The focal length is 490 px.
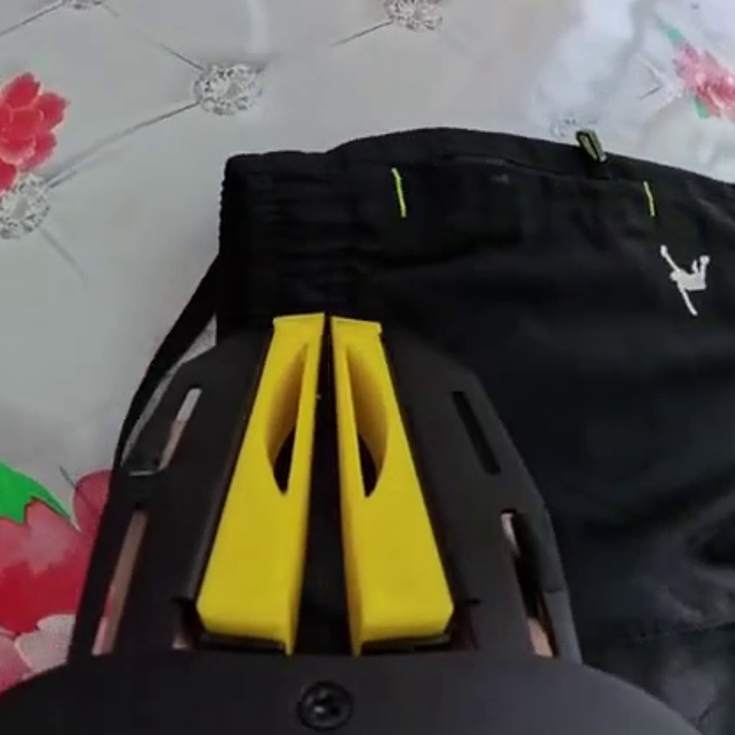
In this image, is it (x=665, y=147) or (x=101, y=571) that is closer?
(x=101, y=571)

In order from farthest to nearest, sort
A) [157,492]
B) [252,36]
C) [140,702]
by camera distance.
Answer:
[252,36] > [157,492] > [140,702]

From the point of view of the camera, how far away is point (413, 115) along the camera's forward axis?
0.224 metres

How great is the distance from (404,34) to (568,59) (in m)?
0.106

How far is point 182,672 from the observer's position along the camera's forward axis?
0.166 feet

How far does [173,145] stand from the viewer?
0.199 meters

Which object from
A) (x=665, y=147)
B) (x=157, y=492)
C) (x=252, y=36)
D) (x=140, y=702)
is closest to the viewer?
(x=140, y=702)

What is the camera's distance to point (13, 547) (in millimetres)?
165

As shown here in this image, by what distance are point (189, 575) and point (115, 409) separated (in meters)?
0.138

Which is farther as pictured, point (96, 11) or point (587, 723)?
point (96, 11)

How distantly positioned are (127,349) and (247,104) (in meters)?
0.127

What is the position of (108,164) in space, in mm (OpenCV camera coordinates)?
(-117, -90, 192)

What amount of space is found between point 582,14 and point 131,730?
392mm

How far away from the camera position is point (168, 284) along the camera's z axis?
191mm

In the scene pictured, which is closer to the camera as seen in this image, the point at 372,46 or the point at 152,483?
the point at 152,483

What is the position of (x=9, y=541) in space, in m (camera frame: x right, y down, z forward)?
(-0.146, 0.076, 0.165)

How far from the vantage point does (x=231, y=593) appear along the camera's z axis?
0.213 ft

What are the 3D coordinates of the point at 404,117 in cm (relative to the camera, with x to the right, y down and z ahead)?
(1.9, -12.2, 22.2)

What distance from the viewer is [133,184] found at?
19.3 cm

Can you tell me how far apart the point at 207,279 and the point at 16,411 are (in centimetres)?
9.9

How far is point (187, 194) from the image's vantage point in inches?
7.76

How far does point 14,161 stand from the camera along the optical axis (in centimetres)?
18.2

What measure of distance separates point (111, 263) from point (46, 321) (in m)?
0.038
